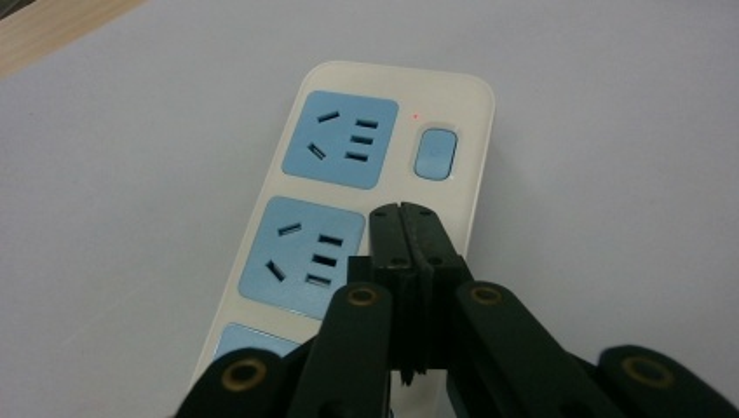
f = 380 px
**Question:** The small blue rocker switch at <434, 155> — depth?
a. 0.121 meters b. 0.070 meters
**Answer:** a

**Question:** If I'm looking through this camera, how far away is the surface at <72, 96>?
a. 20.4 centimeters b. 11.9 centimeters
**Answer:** a

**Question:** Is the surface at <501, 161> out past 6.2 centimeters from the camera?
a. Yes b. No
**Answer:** a

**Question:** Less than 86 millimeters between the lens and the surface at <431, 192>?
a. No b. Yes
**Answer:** a

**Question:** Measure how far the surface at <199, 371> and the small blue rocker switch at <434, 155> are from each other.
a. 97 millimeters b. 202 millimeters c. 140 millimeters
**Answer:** a

